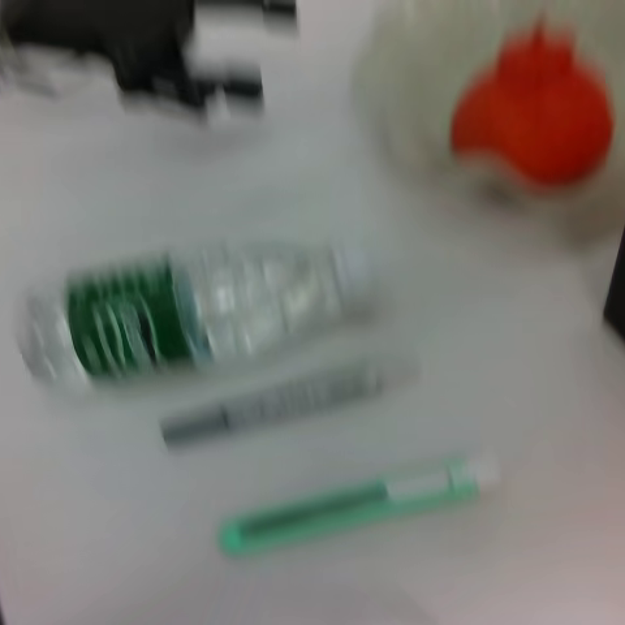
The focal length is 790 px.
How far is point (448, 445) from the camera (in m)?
0.36
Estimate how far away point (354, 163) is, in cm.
49.4
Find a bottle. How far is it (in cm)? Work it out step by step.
Location: (207, 306)
Opposite edges: (19, 337), (370, 281)
Span in the image = √((370 − 19)² + (337 − 281)²) = 355 px
True span ≈ 18.6 cm
Distance from the camera = focal length × true span ÷ span in the image = 790 × 18.6 ÷ 355 = 41.4 cm
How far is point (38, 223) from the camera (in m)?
0.51
